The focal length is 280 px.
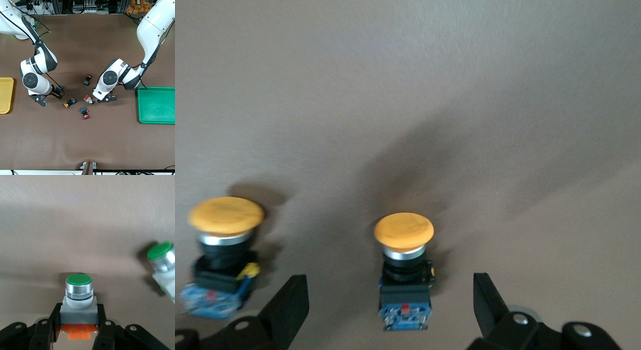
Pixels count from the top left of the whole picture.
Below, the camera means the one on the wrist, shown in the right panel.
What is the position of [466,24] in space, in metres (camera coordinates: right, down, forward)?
(0.034, -0.091, 0.167)

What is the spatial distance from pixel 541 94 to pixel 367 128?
4.52 inches

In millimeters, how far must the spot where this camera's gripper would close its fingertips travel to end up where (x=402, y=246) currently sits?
21

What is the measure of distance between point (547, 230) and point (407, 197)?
110 millimetres

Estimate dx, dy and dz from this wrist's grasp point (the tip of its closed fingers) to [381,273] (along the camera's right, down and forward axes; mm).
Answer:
(-9, 9, 35)

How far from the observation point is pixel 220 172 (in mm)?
190

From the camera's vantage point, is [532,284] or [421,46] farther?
[532,284]

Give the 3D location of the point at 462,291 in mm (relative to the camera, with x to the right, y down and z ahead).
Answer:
(43, 92, 225)

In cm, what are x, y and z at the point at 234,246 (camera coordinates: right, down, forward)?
(-11.1, 4.4, 17.7)

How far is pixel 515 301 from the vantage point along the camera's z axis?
0.229m

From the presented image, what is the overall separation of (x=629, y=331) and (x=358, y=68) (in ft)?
1.007

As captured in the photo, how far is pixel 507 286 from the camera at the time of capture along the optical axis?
22.4 centimetres

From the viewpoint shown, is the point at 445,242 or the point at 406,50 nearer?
the point at 406,50

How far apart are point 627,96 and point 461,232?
0.467ft

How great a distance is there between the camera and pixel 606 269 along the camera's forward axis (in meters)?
0.223

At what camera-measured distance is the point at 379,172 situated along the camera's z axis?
19.3 cm

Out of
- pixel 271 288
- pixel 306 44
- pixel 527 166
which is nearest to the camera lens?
pixel 306 44

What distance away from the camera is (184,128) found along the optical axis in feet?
0.590

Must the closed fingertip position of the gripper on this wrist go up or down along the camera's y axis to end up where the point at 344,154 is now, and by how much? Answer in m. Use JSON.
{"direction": "up", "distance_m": 0.074}

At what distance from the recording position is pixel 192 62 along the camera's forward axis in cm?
16.8

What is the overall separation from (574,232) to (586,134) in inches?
2.92

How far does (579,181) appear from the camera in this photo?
0.655 feet

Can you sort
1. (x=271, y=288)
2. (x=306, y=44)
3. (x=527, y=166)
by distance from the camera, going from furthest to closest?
(x=271, y=288) > (x=527, y=166) > (x=306, y=44)

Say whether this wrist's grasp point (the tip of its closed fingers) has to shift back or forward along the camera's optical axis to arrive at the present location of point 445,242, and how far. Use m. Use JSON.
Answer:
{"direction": "forward", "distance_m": 0.048}

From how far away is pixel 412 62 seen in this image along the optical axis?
0.173 m

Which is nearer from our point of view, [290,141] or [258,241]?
[290,141]

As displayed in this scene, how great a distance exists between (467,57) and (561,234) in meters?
0.146
